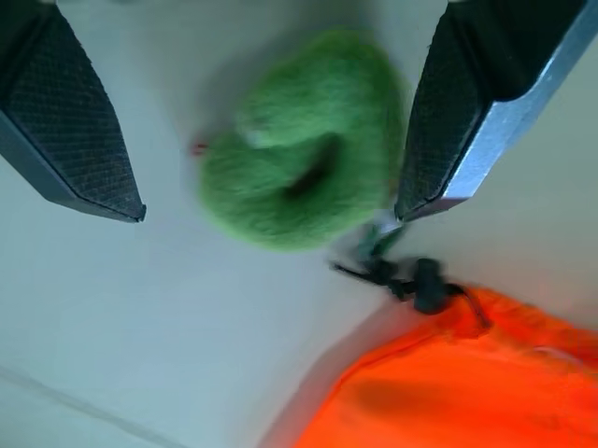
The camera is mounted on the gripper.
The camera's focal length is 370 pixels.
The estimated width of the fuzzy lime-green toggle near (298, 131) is 6 cm.
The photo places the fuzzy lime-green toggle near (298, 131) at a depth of 9 cm.
